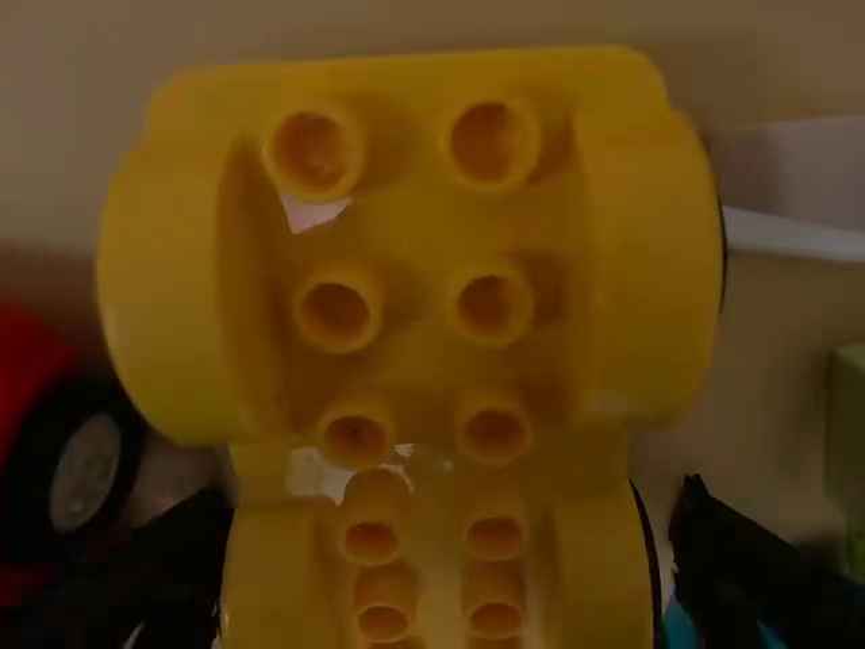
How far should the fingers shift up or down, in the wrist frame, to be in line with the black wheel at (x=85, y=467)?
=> up: 1.9 centimetres
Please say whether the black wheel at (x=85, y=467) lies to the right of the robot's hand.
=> no
